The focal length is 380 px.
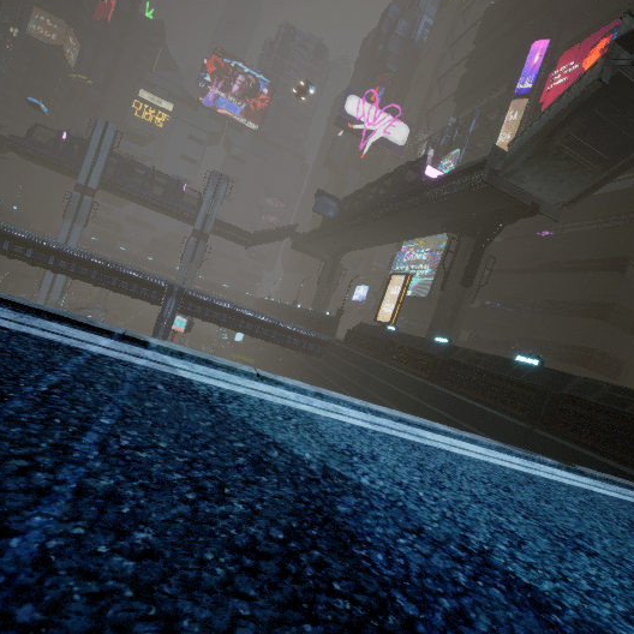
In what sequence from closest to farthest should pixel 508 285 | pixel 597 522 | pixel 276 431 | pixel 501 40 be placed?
pixel 276 431, pixel 597 522, pixel 508 285, pixel 501 40

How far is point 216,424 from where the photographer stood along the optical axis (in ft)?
6.36

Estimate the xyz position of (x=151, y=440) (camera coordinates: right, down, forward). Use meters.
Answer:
(-0.66, 0.49, 1.50)

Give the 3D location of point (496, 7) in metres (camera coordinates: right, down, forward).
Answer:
(21.31, -36.86, 47.95)

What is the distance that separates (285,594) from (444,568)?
0.69 metres

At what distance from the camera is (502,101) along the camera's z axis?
138 ft

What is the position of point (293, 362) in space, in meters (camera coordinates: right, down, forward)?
(-2.46, 4.62, 38.69)

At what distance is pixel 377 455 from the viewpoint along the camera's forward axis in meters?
2.43

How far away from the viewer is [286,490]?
4.88ft

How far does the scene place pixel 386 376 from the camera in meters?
22.1

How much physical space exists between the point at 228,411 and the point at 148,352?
3.79ft

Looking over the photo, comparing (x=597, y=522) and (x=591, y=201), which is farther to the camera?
(x=591, y=201)

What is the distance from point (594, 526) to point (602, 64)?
19907 millimetres

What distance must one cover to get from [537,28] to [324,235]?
28.5 meters

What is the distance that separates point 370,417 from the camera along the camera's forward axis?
11.9 ft

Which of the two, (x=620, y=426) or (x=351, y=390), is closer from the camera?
(x=620, y=426)

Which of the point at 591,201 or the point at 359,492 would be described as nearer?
the point at 359,492

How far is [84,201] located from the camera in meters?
45.4

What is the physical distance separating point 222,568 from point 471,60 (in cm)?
6116

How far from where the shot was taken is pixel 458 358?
1818 centimetres

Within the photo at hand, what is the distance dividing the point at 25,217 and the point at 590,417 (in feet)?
253

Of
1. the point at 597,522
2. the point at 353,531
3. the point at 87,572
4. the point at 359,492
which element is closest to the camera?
the point at 87,572

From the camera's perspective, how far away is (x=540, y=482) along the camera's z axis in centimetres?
346
